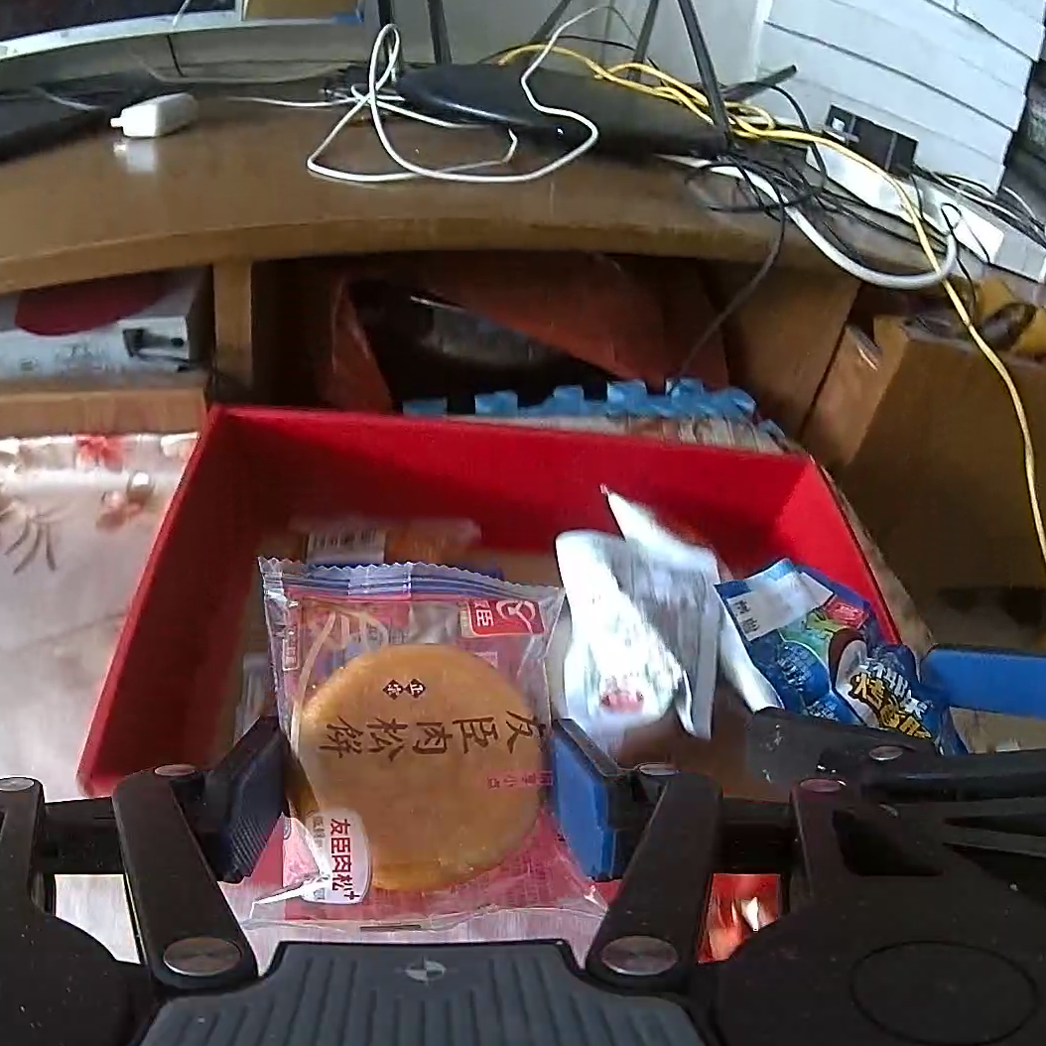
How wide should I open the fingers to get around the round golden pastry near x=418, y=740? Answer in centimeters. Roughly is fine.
5 cm
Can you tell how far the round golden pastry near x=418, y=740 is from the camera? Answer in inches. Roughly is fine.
5 in
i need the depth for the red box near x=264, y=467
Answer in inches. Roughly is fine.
13 in
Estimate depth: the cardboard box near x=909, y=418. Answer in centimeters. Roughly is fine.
42 cm
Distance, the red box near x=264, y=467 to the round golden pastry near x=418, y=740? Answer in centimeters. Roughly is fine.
22 cm
